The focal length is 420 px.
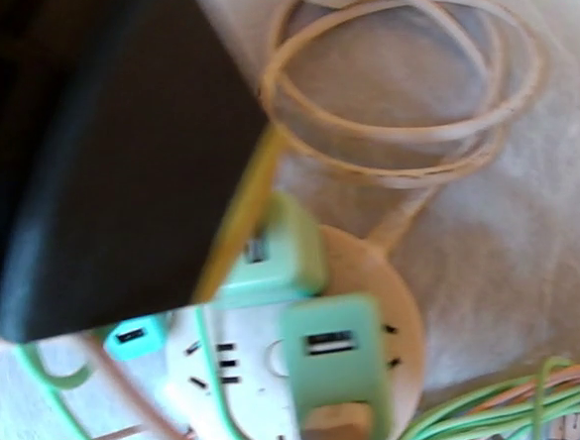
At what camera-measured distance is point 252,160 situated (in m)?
0.07

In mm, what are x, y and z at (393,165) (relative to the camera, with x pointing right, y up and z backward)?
(44, 23, -176)

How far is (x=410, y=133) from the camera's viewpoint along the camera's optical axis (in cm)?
17.5

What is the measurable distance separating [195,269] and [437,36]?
17.3cm

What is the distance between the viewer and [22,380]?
206 mm

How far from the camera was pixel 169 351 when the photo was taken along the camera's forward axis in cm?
13.9

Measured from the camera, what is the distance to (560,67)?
16.5cm

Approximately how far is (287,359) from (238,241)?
3.7 centimetres

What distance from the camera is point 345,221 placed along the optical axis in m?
0.18

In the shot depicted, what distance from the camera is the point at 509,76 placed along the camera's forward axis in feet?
0.56

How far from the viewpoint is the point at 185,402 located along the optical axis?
13.3 cm

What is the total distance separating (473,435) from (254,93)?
0.15 metres

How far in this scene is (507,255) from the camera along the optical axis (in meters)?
0.16

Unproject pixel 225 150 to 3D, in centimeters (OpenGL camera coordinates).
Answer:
(-1.0, 1.1, -6.6)

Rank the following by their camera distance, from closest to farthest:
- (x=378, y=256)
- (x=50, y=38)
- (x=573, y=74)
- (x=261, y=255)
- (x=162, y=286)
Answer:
(x=50, y=38) → (x=162, y=286) → (x=261, y=255) → (x=378, y=256) → (x=573, y=74)

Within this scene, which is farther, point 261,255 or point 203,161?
point 261,255

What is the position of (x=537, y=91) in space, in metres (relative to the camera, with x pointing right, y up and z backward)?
(0.116, 0.064, -0.166)

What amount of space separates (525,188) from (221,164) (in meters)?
0.15

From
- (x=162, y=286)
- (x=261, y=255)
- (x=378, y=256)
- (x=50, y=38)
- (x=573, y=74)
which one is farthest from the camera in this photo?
(x=573, y=74)

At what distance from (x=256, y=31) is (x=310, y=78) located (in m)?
0.04

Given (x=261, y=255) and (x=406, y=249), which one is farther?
(x=406, y=249)

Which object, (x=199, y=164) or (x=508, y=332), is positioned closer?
(x=199, y=164)

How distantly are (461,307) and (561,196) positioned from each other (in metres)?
0.07
